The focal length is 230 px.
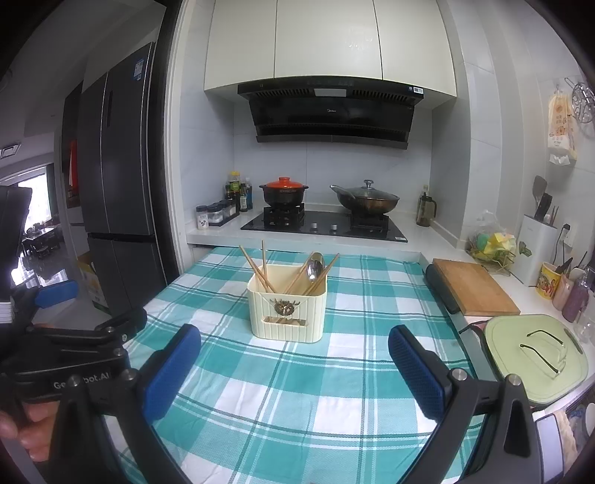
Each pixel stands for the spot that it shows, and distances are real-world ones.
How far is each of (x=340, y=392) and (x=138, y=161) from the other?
116.0cm

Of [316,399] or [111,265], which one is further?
[111,265]

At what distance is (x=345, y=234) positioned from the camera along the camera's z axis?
0.96m

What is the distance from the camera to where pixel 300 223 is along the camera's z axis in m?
1.08

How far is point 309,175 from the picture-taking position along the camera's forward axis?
4.335ft

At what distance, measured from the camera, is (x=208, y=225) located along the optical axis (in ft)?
3.36

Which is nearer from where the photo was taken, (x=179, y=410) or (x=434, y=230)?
(x=179, y=410)

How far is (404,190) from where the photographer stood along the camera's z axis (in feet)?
4.03

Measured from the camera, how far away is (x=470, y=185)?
0.71m

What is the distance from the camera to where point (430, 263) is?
27.37 inches

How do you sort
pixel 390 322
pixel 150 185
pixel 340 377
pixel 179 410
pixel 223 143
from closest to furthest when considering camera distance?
pixel 179 410, pixel 340 377, pixel 390 322, pixel 150 185, pixel 223 143

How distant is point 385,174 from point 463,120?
0.61m

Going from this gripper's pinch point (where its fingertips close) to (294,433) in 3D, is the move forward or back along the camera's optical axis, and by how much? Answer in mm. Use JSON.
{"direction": "forward", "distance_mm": 147}

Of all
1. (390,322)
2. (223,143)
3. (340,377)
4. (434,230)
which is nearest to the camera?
(340,377)

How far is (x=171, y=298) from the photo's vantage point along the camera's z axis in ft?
1.97

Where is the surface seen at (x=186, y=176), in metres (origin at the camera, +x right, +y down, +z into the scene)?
(-0.488, -0.369, 0.917)

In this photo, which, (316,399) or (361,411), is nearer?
(361,411)

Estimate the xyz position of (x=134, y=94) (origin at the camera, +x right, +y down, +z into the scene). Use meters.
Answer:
(-0.764, -0.786, 0.683)

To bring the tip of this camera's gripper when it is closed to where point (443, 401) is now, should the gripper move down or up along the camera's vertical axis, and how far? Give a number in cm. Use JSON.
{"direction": "down", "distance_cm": 1.7}

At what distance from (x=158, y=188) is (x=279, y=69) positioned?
766mm

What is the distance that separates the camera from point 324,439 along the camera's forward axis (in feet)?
0.87

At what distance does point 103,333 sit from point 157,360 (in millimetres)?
51

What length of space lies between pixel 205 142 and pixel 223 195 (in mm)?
350

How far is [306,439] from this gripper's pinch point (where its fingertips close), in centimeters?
27.5

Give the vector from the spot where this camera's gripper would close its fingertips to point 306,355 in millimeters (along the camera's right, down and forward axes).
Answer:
(25, 163, 306)

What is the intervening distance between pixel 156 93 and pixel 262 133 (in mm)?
663

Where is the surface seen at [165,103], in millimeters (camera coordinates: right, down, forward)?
(-534, -641, 680)
